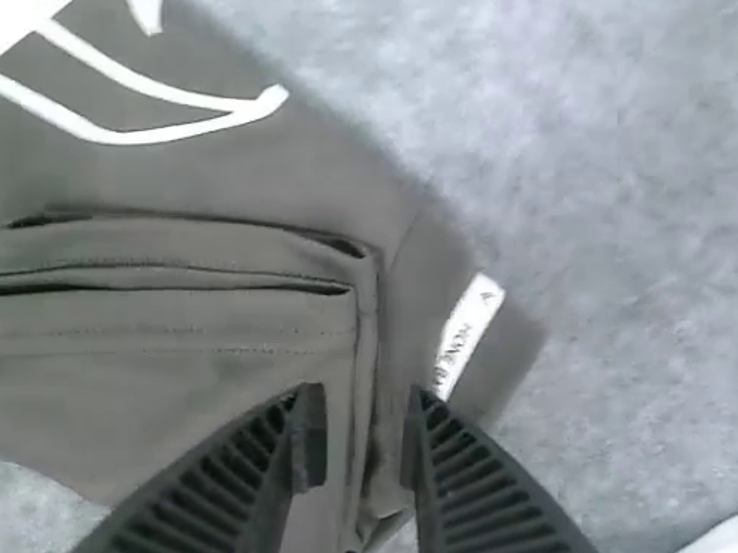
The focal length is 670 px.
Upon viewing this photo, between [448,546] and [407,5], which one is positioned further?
[407,5]

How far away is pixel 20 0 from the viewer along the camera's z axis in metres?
0.184

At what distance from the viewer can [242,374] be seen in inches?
8.00

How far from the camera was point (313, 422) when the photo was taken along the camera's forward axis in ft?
0.405

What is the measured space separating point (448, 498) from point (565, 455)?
5.97 inches

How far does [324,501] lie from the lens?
208mm

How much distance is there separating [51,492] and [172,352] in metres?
0.064

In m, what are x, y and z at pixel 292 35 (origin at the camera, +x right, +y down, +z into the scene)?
(-0.022, -0.070, 0.196)

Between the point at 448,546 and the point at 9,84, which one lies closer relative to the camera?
the point at 448,546

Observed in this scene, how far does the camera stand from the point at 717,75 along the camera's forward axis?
0.711 feet

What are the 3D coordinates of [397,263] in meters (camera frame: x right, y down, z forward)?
(0.009, -0.004, 0.207)

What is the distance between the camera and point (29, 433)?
0.657ft

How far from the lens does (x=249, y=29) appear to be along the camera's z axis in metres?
0.195

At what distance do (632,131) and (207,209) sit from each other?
136mm

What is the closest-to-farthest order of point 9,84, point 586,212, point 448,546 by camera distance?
point 448,546, point 9,84, point 586,212

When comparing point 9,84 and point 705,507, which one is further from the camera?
point 705,507

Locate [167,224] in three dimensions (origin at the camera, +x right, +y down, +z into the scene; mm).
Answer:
(-59, -15, 198)

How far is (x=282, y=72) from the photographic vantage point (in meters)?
0.198

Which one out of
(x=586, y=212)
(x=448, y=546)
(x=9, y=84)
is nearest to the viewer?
(x=448, y=546)

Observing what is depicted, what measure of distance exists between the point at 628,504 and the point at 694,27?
16.3 cm

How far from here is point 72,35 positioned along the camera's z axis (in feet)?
0.618

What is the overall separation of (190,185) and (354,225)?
0.165ft

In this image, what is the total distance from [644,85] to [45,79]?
17.8 cm
